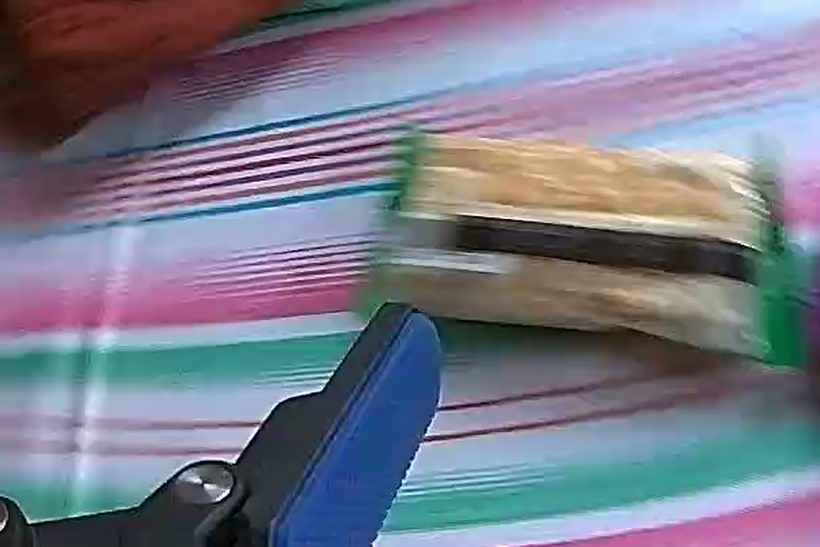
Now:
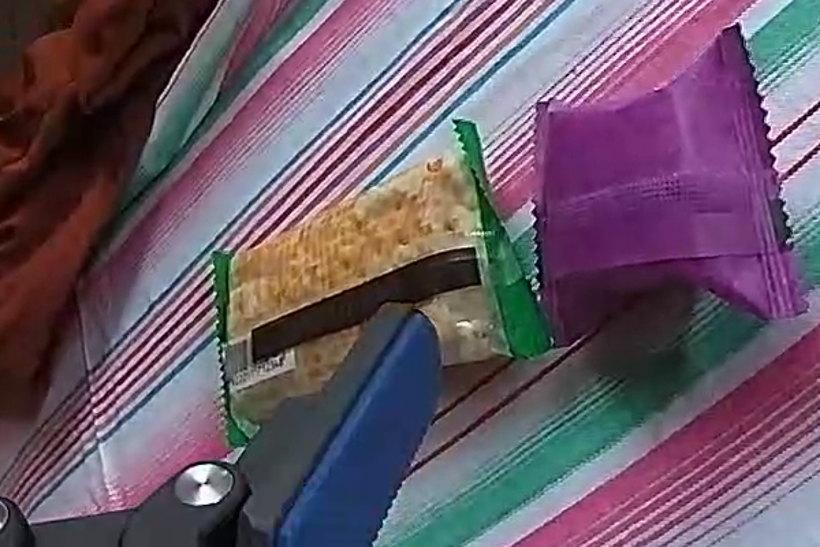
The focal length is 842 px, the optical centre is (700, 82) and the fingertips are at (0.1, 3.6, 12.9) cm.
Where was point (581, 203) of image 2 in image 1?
out of view
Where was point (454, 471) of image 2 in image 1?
[623, 439]
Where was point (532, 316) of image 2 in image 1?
[786, 330]
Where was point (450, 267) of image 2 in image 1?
[737, 257]
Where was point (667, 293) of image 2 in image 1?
out of view
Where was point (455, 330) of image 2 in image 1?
[712, 314]
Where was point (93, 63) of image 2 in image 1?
out of view
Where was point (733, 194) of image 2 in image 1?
out of view
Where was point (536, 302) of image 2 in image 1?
[796, 320]
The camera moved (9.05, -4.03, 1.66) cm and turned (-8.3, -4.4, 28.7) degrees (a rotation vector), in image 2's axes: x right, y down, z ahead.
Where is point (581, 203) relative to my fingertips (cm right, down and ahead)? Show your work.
In image 1: out of view, so can't triangulate
Depth by eye ≈ 16.8 cm
Right of the camera = (x - centre x) × depth / focal length = (581 - 700) × 16.8 / 842 = -2.4 cm
Down from the camera = (y - centre y) × depth / focal length = (203 - 82) × 16.8 / 842 = 2.4 cm
From the fingertips = (right, down, depth) - fingertips = (-2.4, 2.4, 16.8) - (0.1, 3.6, 12.9) = (-2.5, -1.2, 3.9) cm
If I closed now, would that point be between the fingertips? no
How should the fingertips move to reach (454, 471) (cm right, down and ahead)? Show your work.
In image 1: (623, 439)
Lens distortion: too large to triangulate
Depth by eye ≈ 18.3 cm
Right of the camera ≈ -6.0 cm
Down from the camera ≈ 9.4 cm
From the fingertips = (right, down, depth) - fingertips = (-6.0, 9.4, 18.3) - (0.1, 3.6, 12.9) = (-6.1, 5.8, 5.4) cm
If I closed now, would that point be between the fingertips? no
